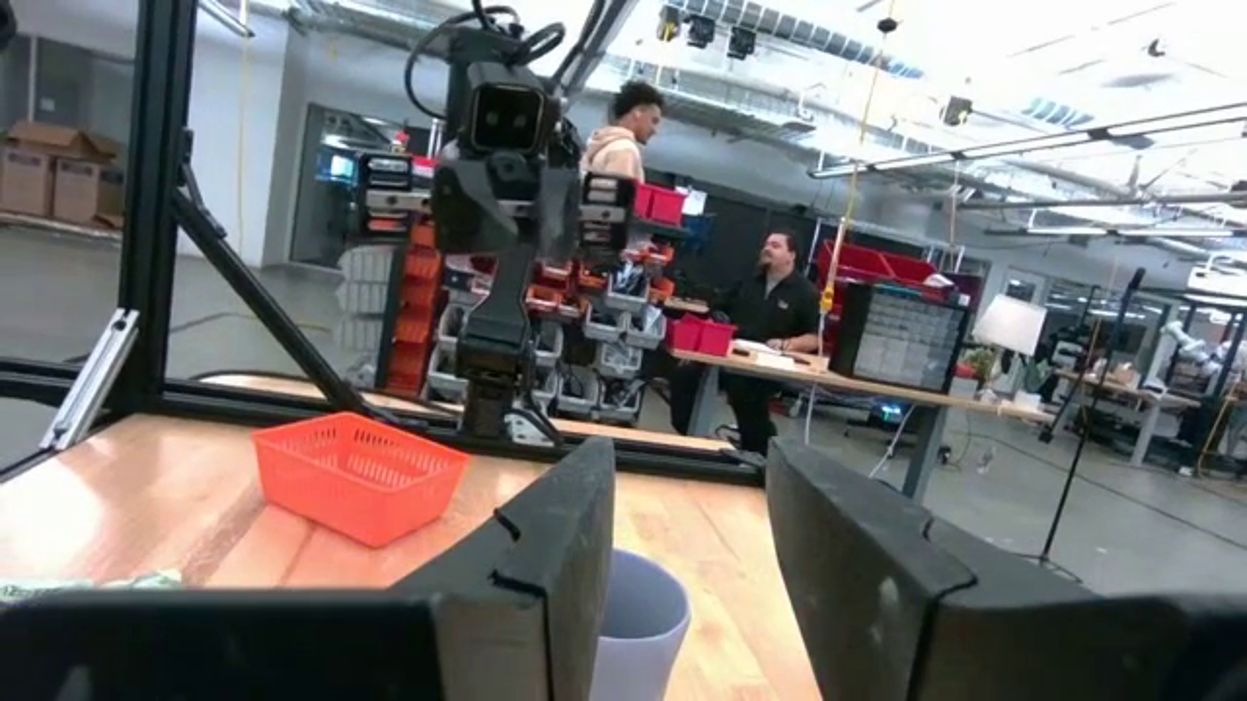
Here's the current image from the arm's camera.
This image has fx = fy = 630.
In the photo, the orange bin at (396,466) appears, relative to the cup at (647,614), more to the left.
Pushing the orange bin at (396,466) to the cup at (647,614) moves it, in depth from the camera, closer
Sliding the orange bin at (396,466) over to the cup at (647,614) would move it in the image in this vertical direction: down.
